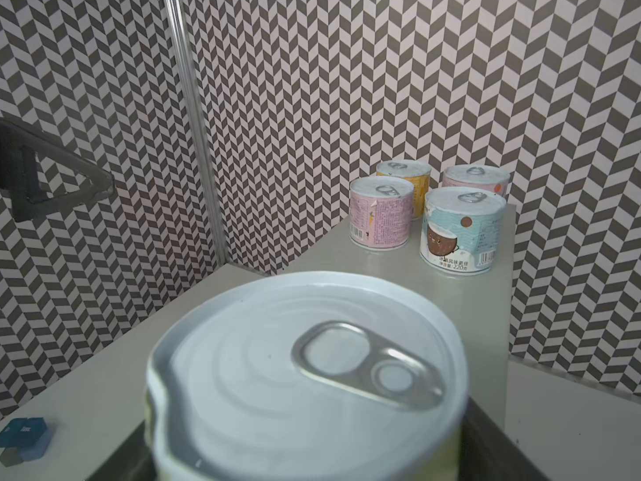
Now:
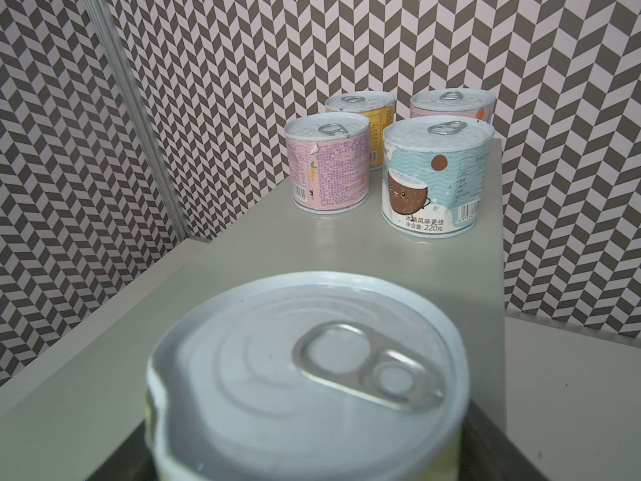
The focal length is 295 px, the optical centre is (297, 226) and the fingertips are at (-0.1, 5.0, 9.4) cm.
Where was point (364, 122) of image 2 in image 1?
[410, 187]
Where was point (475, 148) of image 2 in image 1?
[491, 214]
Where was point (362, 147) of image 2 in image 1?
[408, 205]
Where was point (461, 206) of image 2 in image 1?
[481, 253]
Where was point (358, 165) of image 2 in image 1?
[404, 217]
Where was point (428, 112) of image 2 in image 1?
[457, 182]
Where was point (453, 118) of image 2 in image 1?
[477, 190]
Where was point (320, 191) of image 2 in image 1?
[374, 233]
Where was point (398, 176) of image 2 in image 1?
[436, 228]
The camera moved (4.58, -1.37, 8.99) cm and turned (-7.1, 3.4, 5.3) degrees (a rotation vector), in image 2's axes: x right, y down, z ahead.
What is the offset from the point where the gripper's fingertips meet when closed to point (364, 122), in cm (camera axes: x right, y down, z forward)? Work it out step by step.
Match in image 1: (410, 187)
Lens distortion: small
Corrected for the turn = (410, 187) rotated by (7.1, -3.4, -5.3) degrees = (387, 141)
Disparity in x = 387 − 364 = 23 px
Pixels from centre = 387 − 297 = 90 px
Depth = (focal length × move right − pixels from centre × move ahead) ÷ disparity = (295 × 4.58 − 90 × 8.99) ÷ 23 = (1351.1 − 809.1) ÷ 23 = 542 ÷ 23 = 23.6 cm
Right of the camera ≈ 5.3 cm
Down from the camera ≈ -7.8 cm
From the fingertips = (right, down, depth) − fingertips = (5.3, -7.8, 23.6) − (-0.1, 5.0, 9.4) = (5.4, -12.8, 14.2) cm
Is that point where the fingertips would close? no
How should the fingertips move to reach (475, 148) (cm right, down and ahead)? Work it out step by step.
Match in image 1: (491, 214)
Lens distortion: small, but non-square pixels can throw off triangulation
Estimated depth ≈ 18.6 cm
Right of the camera ≈ 11.1 cm
Down from the camera ≈ -4.6 cm
From the fingertips = (right, down, depth) − fingertips = (11.1, -4.6, 18.6) − (-0.1, 5.0, 9.4) = (11.2, -9.6, 9.2) cm
Is that point where the fingertips would close? no
